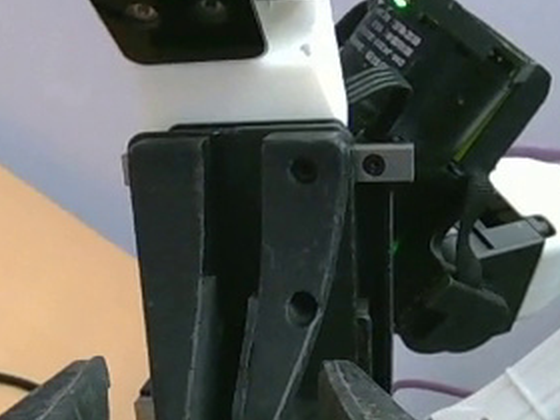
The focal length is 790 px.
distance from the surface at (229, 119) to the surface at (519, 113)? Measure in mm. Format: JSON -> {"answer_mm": 122}
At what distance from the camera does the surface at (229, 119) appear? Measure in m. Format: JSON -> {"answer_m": 0.212}
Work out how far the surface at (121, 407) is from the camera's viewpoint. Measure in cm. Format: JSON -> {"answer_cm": 58.5}
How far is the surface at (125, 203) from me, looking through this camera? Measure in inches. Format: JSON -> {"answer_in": 31.5}
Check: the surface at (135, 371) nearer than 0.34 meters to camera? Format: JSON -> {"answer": false}
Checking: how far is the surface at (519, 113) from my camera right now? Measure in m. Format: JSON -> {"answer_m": 0.284}
